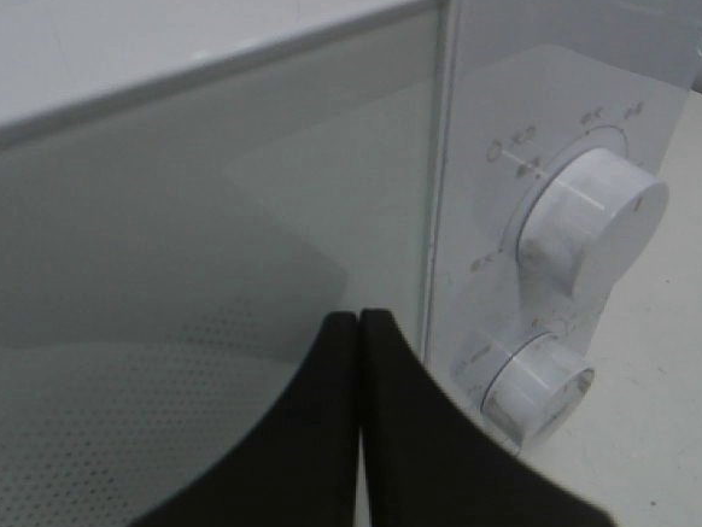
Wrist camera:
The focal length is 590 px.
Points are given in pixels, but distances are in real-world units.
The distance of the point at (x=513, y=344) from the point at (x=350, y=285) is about 87 mm.
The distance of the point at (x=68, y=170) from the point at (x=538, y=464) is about 286 mm.
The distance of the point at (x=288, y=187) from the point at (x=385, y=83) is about 24 mm.
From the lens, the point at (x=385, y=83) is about 99 mm away.
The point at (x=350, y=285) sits 123 mm from the camera.
